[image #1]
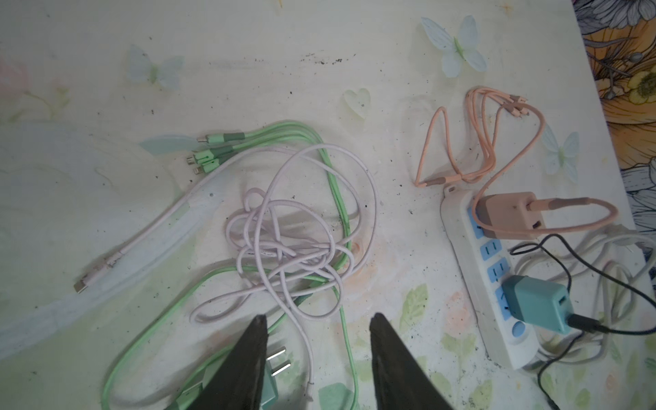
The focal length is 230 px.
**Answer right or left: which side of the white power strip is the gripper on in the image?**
Left.

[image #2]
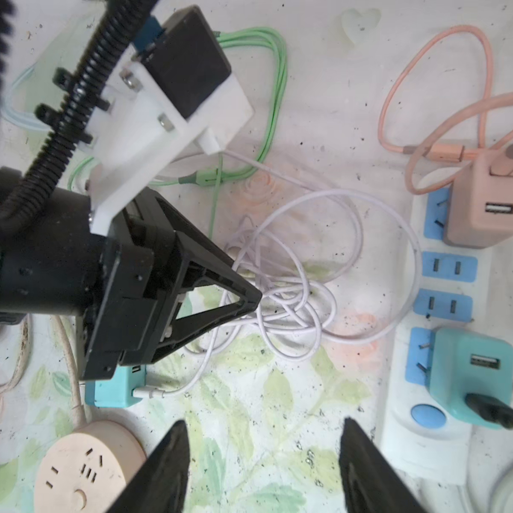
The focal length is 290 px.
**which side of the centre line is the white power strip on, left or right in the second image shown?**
Right.

